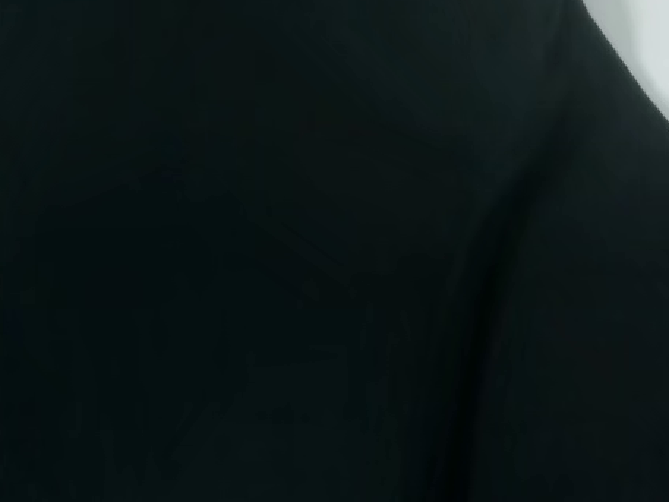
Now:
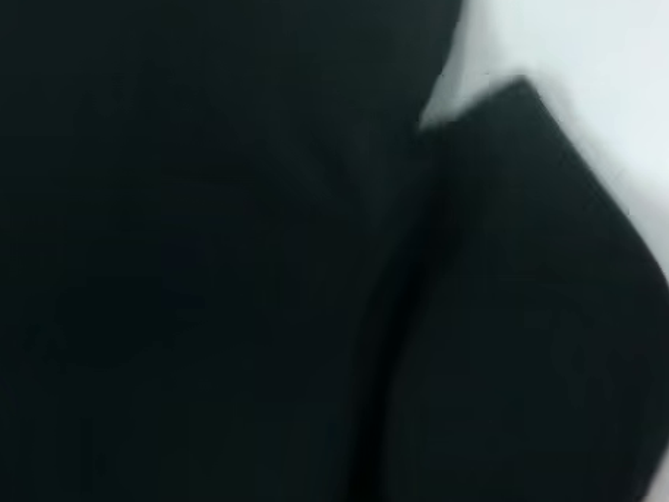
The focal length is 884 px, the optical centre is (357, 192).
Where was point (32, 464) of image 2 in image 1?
[59, 387]
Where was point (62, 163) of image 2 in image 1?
[98, 57]
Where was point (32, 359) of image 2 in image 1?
[61, 271]
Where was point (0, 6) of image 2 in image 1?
out of view
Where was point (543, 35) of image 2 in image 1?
out of view
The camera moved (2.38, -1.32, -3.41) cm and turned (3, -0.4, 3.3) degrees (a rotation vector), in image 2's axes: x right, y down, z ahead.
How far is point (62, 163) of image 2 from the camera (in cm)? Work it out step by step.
Match in image 1: (98, 57)
Lens distortion: small
Corrected for the turn = (98, 57) rotated by (-3, 0.4, -3.3) degrees = (100, 119)
Disparity in y = 119 - 163 = -44 px
Pixels from centre = 119 - 192 = -73 px
Depth = (focal length * move down - pixels from centre * move ahead) / disparity = (884 * (-1.32) - (-73) * (-3.41)) / (-44) = (-1166.88 - 248.93) / (-44) = -1415.81 / (-44) = 32.2 cm
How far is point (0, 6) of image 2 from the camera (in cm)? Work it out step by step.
Match in image 1: out of view, so can't triangulate
Depth: about 37.4 cm
